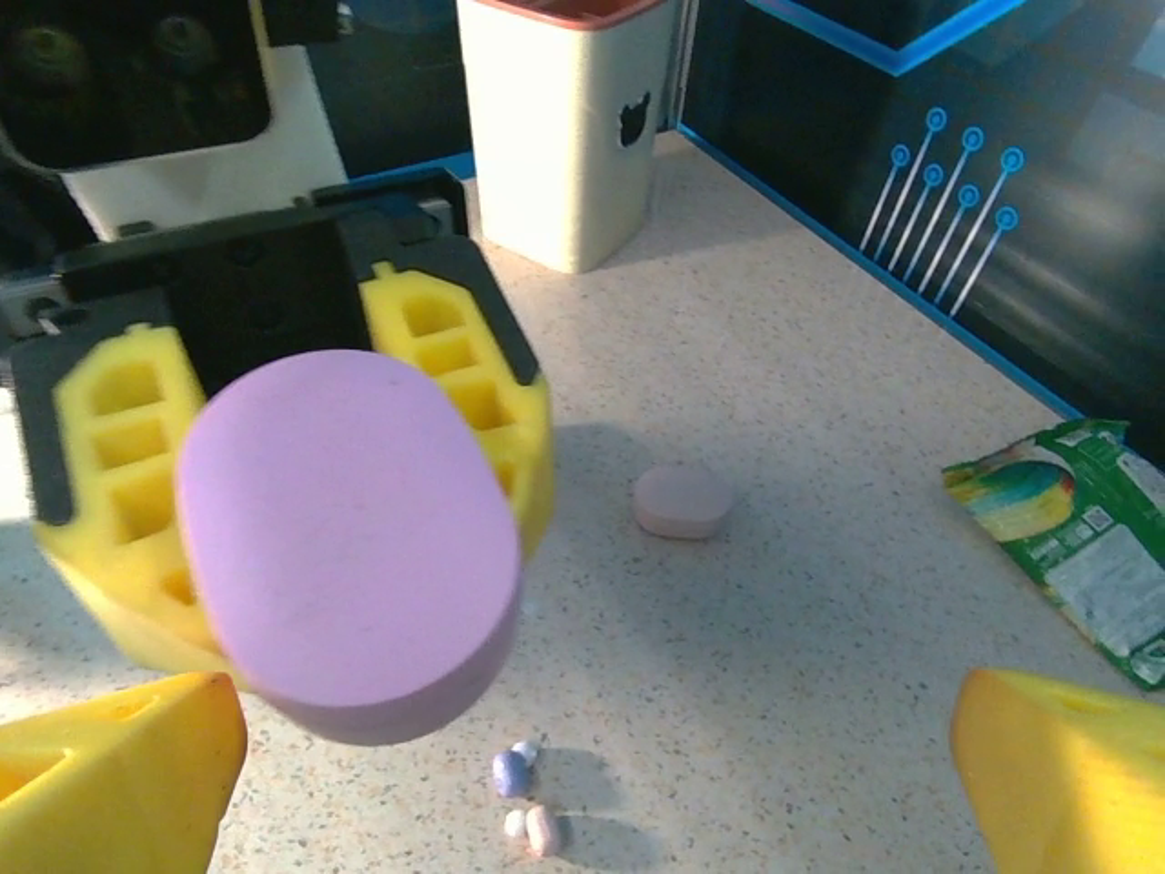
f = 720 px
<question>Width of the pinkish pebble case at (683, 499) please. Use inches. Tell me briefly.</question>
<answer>Just about 2.4 inches.</answer>
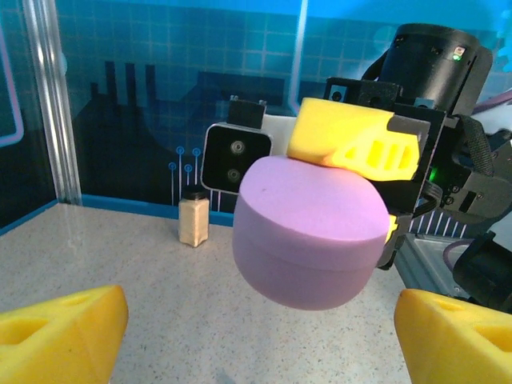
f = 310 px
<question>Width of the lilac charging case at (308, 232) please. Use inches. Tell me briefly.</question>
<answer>Just about 1.5 inches.</answer>
